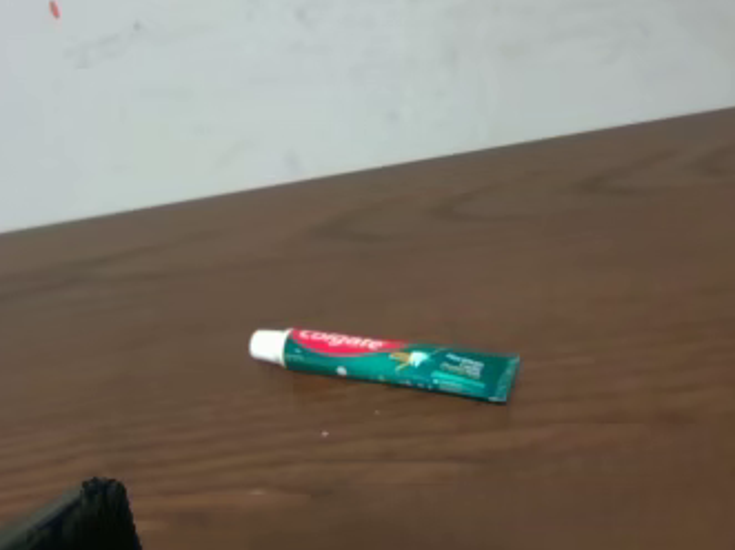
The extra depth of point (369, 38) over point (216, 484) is 218 millimeters.
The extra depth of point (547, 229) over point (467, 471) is 162 millimeters.
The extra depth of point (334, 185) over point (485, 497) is 300 millimeters.
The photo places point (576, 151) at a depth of 580 millimeters.
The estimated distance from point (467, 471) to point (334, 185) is 337 millimeters.
